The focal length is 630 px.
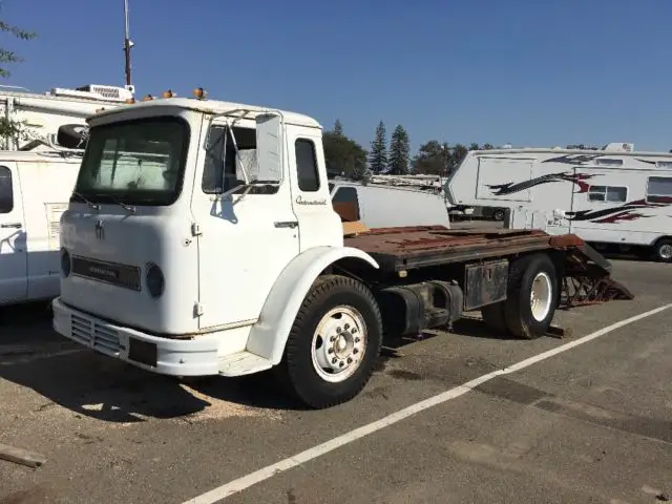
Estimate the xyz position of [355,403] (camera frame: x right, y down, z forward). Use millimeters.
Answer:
(166, 1296, 5414)

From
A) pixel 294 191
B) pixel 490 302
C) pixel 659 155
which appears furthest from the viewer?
pixel 659 155

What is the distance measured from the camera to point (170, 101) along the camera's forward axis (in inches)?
186

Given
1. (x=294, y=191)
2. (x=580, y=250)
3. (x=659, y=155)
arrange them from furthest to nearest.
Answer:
(x=659, y=155), (x=580, y=250), (x=294, y=191)

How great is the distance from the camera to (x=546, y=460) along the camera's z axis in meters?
4.40

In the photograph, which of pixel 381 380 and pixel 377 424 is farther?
pixel 381 380

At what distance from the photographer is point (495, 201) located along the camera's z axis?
20.1m

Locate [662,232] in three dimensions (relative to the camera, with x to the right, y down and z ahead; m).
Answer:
(9.59, -0.57, 18.66)

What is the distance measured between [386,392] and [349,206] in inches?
108

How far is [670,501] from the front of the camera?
3891 mm

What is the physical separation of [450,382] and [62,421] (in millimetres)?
3446

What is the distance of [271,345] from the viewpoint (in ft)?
15.6

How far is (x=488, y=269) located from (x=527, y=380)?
4.98 feet

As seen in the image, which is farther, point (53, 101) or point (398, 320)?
point (53, 101)

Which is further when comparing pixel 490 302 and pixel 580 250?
pixel 580 250

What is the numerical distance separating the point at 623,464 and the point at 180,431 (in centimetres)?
317

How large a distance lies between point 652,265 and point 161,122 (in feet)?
55.7

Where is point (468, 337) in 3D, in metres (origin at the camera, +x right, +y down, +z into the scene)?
(1.69, 1.09, 8.06)

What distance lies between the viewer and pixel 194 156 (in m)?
4.55

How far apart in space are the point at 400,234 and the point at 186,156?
4.07 m

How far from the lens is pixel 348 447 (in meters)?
4.52

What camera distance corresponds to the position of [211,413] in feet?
16.7

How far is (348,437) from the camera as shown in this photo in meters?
4.70
